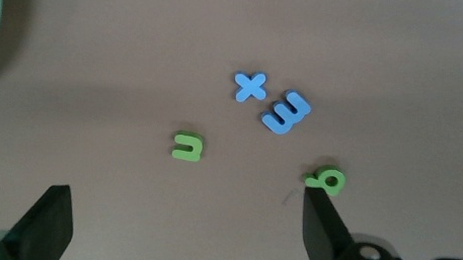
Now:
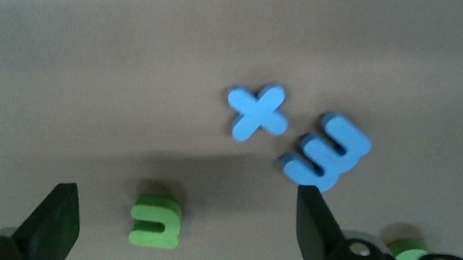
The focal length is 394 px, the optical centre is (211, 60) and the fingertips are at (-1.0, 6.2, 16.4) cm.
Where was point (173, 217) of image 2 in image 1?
[198, 143]
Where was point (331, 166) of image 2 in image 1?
[288, 119]
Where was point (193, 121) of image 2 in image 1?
[213, 89]
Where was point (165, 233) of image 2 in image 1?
[193, 152]
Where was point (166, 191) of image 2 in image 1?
[195, 128]
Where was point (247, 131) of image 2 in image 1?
[244, 96]
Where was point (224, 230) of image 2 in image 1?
[226, 153]
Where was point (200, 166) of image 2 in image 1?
[215, 115]
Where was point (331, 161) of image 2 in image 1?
[288, 116]
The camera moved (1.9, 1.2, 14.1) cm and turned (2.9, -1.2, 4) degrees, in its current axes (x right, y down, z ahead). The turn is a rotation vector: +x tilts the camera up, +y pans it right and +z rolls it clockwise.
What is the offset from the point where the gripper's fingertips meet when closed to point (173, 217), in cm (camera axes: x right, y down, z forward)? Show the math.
Match in image 1: (198, 143)
Lens distortion: small
Without the rotation = (198, 143) rotated by (-2.9, 1.2, -4) degrees = (213, 164)
Parallax in y = 164 − 217 = -53 px
Pixels from centre = 164 − 60 = 104 px
Depth = (focal length × move down − pixels from centre × move ahead) / parallax = (394 × 1.2 − 104 × 14.1) / (-53) = (472.8 − 1466.4) / (-53) = -993.6 / (-53) = 18.7 cm
Right of the camera = (x − centre x) × depth / focal length = (173 − 211) × 18.7 / 394 = -1.8 cm
Down from the camera = (y − centre y) × depth / focal length = (217 − 60) × 18.7 / 394 = 7.5 cm
Offset = (right, down, depth) − fingertips = (-1.8, 7.5, 18.7) − (-1.0, 6.2, 16.4) = (-0.8, 1.3, 2.3) cm
Between the fingers? no
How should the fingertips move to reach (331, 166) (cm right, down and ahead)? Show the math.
Match in image 1: (288, 119)
Lens distortion: small
Without the rotation = (288, 119) rotated by (-2.9, 1.2, -4) degrees = (302, 134)
Parallax in y = 134 − 166 = -32 px
Pixels from centre = 134 − 60 = 74 px
Depth = (focal length × move down − pixels from centre × move ahead) / parallax = (394 × 1.2 − 74 × 14.1) / (-32) = (472.8 − 1043.4) / (-32) = -570.6 / (-32) = 17.8 cm
Right of the camera = (x − centre x) × depth / focal length = (331 − 211) × 17.8 / 394 = 5.4 cm
Down from the camera = (y − centre y) × depth / focal length = (166 − 60) × 17.8 / 394 = 4.8 cm
Offset = (right, down, depth) − fingertips = (5.4, 4.8, 17.8) − (-1.0, 6.2, 16.4) = (6.4, -1.4, 1.4) cm
Between the fingers? no
